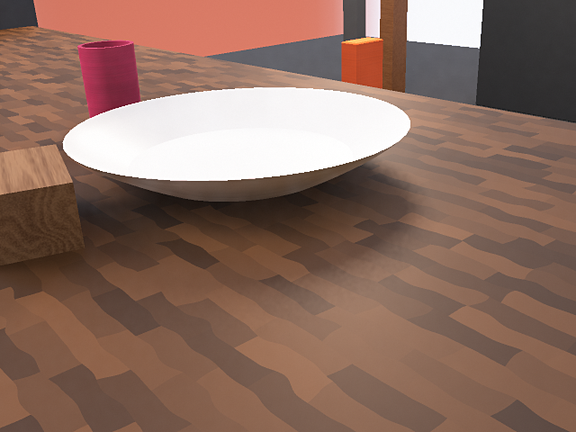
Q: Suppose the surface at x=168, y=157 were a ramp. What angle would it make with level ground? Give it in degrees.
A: 0
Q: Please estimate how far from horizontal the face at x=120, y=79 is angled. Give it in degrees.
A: 90
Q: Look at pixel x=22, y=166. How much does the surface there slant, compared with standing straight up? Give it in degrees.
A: 90
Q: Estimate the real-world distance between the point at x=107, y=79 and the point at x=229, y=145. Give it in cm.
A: 14.9
